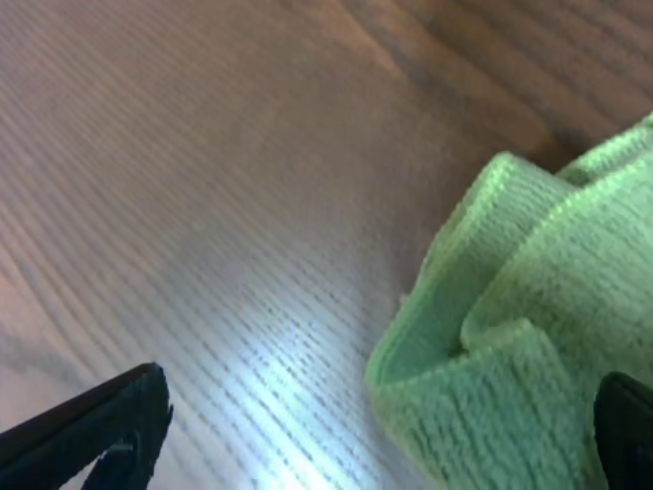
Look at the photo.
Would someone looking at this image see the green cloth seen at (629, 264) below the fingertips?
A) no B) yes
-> A) no
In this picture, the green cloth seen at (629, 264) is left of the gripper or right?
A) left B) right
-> B) right
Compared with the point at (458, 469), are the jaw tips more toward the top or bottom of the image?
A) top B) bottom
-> A) top
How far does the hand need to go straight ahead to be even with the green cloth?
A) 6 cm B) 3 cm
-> B) 3 cm
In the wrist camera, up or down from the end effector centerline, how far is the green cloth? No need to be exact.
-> up 2 cm
